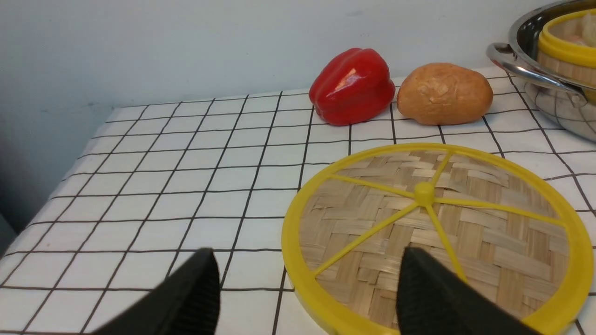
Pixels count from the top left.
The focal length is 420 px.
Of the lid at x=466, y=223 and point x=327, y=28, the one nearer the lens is the lid at x=466, y=223.
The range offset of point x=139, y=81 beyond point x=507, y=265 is 30.5 cm.
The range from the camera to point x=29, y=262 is 36.3 cm.
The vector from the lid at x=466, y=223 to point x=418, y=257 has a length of 19.7 cm.
